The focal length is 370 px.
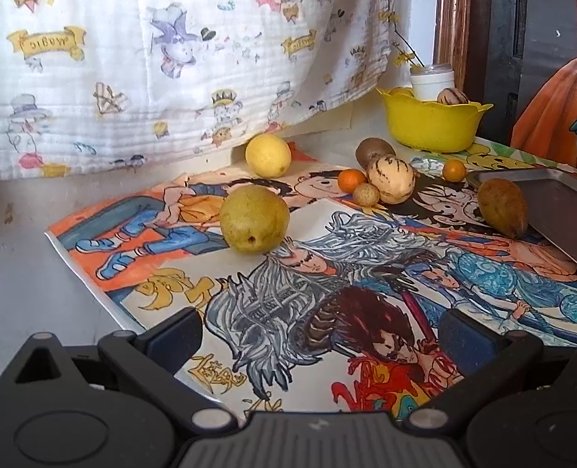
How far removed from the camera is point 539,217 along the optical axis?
37.4cm

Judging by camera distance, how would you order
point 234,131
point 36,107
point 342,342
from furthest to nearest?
1. point 234,131
2. point 36,107
3. point 342,342

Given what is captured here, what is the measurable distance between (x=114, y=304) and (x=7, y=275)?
0.131m

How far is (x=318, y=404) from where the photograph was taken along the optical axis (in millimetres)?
156

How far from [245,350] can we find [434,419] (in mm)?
140

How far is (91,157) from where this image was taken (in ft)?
1.011

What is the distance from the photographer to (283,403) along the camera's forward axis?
15.4 centimetres

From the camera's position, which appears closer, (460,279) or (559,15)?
(460,279)

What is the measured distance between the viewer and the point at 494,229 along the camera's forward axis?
0.358 m

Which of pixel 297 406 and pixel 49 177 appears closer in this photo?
pixel 297 406

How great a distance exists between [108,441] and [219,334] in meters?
0.146

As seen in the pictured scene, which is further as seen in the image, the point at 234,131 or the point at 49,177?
the point at 234,131

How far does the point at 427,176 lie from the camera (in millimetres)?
509

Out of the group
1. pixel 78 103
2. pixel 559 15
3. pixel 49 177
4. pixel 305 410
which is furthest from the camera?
pixel 559 15

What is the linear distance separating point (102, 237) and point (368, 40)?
527 millimetres

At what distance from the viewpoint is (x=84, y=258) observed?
270 mm

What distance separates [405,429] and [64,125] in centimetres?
33.6

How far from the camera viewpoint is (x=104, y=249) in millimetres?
285

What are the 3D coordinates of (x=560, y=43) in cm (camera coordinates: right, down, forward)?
(68.2, -48.8, 65.8)

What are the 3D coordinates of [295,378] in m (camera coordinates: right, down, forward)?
(0.003, 0.070, 0.170)

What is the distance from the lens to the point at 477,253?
0.998 feet

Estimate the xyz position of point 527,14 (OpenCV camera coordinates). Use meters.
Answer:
(0.607, -0.571, 0.681)

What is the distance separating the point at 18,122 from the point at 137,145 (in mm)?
123
